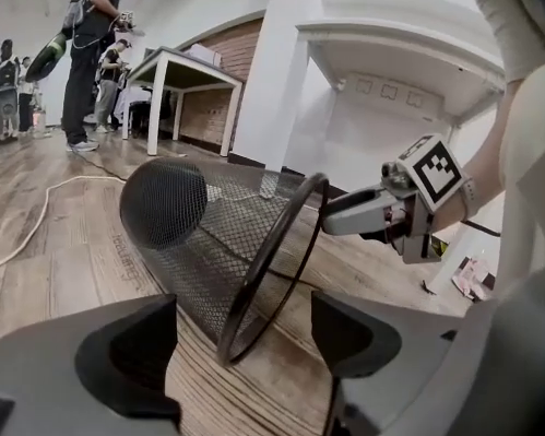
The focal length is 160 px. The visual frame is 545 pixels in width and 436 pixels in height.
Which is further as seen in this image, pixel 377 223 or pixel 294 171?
pixel 294 171

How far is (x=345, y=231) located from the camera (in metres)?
0.20

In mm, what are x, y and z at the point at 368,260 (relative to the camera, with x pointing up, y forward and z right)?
(-146, 531, 331)

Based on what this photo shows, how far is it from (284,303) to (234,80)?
5.423 ft

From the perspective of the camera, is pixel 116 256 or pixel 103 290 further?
pixel 116 256

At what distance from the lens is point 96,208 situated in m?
0.31

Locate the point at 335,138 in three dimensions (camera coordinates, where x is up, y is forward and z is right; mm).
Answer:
(511, 992, 423)

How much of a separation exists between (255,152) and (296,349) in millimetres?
1157

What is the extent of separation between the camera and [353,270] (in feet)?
1.50

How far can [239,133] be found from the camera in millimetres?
1163

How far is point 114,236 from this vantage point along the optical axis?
26.3cm

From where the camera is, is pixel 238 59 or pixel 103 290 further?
pixel 238 59

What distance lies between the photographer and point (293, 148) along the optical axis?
116.1cm

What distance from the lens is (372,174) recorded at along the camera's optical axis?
93.6cm

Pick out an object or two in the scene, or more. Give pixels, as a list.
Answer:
- wastebasket [191,225]

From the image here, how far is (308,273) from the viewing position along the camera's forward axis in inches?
15.30

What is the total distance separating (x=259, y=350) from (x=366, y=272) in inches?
15.55

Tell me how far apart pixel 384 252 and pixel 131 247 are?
835mm
